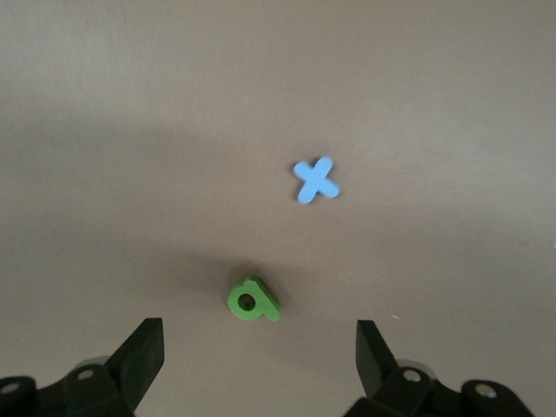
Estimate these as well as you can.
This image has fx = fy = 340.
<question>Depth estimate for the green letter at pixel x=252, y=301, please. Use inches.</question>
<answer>about 8.4in</answer>
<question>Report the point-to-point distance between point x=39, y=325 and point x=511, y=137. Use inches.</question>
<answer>about 12.5in</answer>
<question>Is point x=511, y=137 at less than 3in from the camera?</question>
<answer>no</answer>
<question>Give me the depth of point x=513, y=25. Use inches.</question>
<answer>about 7.5in</answer>
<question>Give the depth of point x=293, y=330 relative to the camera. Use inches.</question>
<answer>about 8.7in</answer>
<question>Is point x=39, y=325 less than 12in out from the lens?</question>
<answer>yes</answer>
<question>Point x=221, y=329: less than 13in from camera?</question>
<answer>yes</answer>
